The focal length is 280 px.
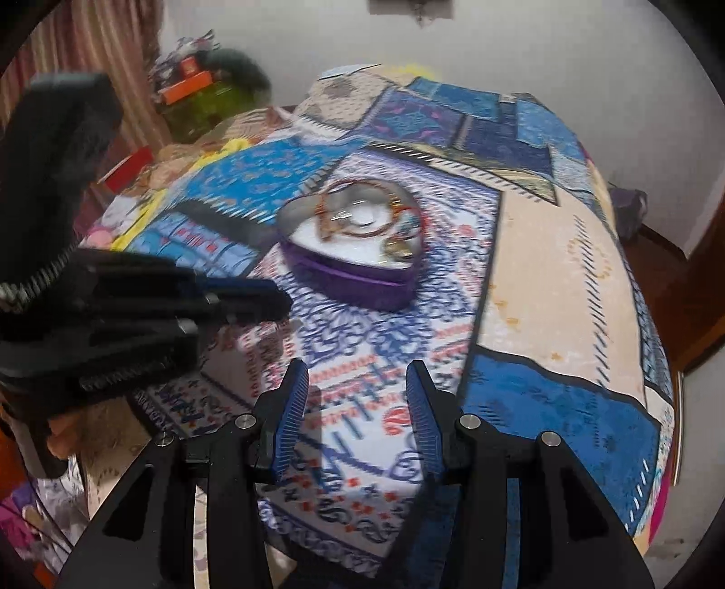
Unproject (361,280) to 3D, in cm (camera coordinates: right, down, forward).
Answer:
(0.5, -1.0, 14.7)

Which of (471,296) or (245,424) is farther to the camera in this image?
(471,296)

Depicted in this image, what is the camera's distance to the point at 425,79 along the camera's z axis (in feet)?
2.031

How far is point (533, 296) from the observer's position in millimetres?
173

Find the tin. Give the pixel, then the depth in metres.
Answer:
(362, 271), 0.145 metres

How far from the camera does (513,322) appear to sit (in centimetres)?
16.0

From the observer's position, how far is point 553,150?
1.412 ft

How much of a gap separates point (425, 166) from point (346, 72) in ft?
1.737

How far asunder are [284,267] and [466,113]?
2.093 ft

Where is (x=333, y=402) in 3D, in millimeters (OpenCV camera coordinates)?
(-10, 50, 130)

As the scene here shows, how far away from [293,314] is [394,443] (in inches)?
3.74

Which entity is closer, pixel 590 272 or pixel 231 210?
pixel 590 272

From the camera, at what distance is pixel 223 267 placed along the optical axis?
0.205 metres

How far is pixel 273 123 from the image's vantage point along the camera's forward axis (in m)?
0.882

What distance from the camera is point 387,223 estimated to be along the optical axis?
7.28 inches

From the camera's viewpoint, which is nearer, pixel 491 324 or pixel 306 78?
pixel 491 324

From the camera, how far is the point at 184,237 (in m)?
0.215
